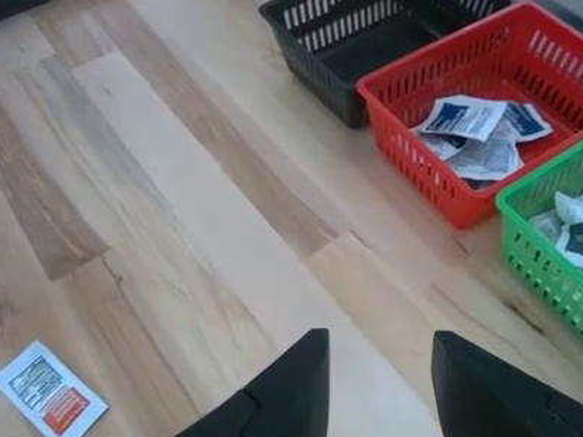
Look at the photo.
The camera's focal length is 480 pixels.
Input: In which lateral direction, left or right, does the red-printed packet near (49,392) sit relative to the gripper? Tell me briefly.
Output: To center on the red-printed packet near (49,392), the arm must translate left.
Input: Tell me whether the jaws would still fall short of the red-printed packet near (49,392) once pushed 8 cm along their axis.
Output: yes
